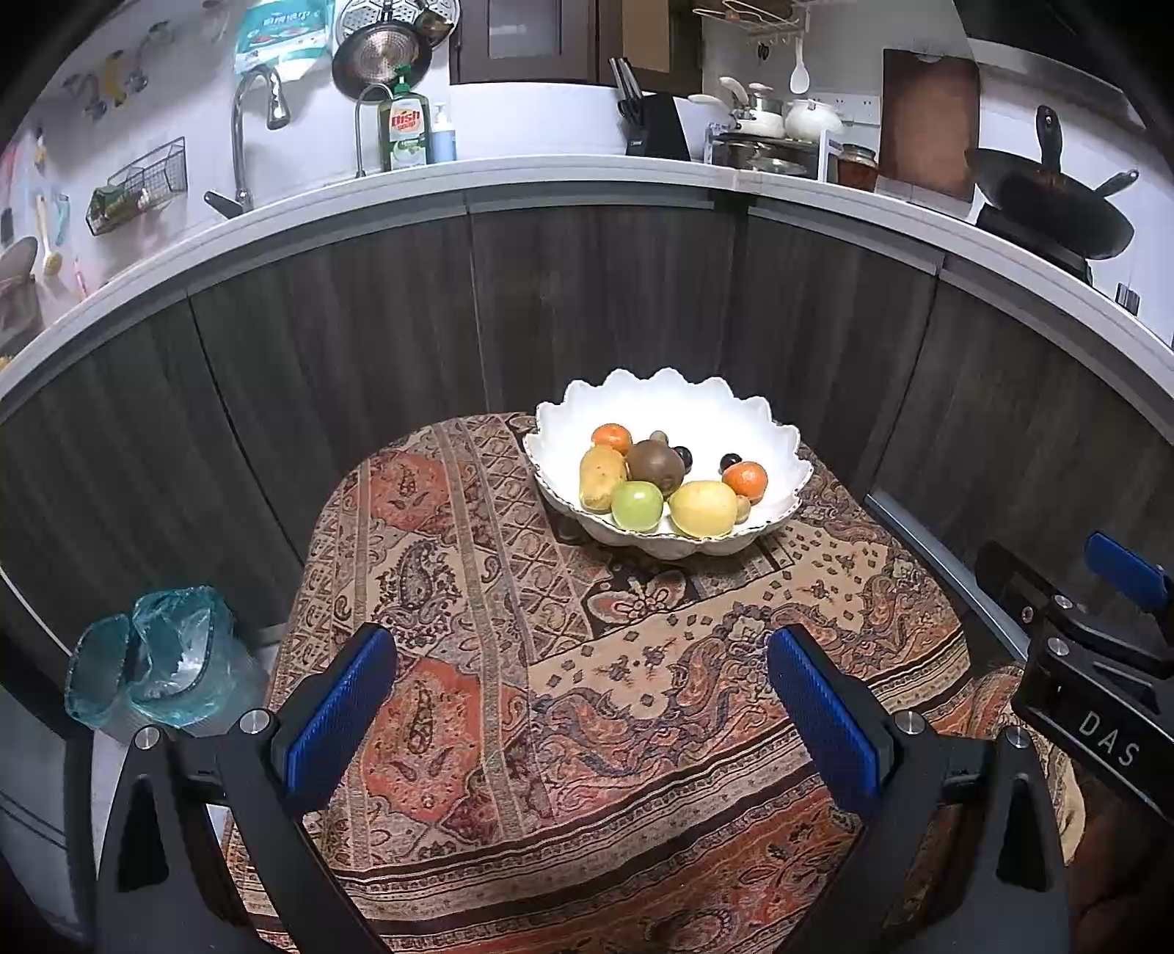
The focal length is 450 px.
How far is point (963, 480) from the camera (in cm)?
40.9
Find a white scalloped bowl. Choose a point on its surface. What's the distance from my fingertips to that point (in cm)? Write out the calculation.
Where the fingertips would meet: pixel (581, 616), depth ≈ 13.1 cm
White scalloped bowl: pixel (703, 415), depth ≈ 52.6 cm
Forward = object depth − fingertip depth = 52.6 − 13.1 = 39.5 cm
Right of the fingertips ≈ 14.6 cm
Down from the fingertips ≈ -13.5 cm
Distance = √(forward² + right² + down²) = √(39.5² + 14.6² + (-13.5)²) = 44.2 cm
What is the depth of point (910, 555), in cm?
38.7
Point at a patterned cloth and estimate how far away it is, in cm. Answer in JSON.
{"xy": [580, 766], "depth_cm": 25.9}
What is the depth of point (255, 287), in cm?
41.9
